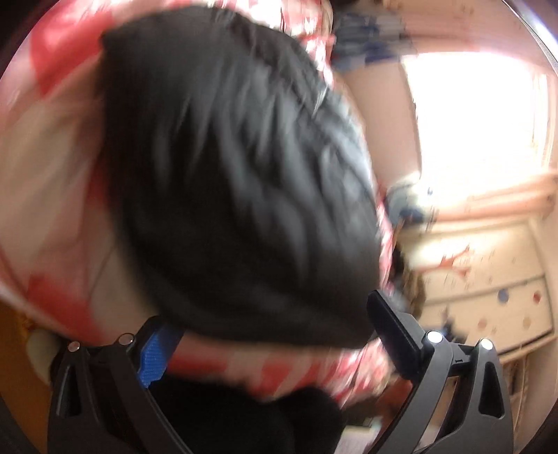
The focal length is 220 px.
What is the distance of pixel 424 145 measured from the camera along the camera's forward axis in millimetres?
1054

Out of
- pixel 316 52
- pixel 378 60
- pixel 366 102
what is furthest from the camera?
pixel 366 102

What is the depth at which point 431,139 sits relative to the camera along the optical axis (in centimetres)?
100.6

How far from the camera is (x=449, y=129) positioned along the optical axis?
898 mm

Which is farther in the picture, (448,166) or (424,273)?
(424,273)

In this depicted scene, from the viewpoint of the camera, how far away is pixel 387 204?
1.360 meters

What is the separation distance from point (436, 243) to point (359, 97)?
55.50 inches

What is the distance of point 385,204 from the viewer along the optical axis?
1.367 meters

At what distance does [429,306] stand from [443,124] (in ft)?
4.366

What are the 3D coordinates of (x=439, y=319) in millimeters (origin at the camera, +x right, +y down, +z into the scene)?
(1249, 668, 1226)

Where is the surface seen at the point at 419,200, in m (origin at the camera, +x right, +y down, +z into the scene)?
(0.994, -0.230, 1.286)

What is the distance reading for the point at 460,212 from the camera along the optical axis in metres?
1.219

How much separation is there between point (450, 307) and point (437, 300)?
13.4cm

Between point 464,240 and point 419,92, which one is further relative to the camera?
point 464,240

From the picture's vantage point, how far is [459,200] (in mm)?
1156

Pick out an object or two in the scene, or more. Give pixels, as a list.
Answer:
- jacket [237,175]

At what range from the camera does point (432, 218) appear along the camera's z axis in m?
1.339

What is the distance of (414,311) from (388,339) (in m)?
1.615
